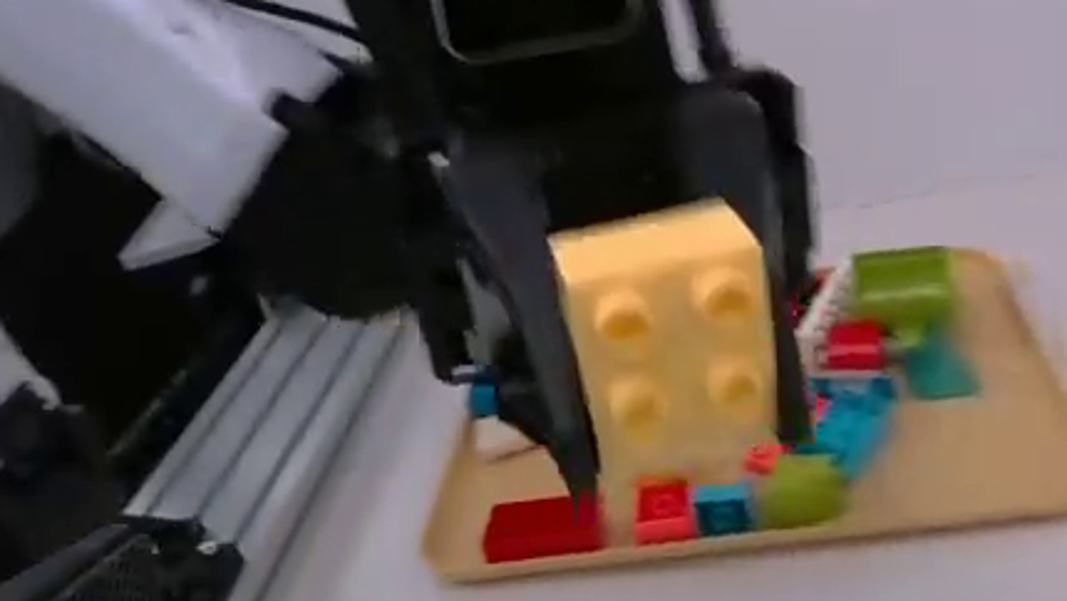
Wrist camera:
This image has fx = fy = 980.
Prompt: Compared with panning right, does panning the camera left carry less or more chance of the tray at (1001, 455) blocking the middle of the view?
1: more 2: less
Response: 2: less

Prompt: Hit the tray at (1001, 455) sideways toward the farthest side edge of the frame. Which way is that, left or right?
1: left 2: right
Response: 1: left

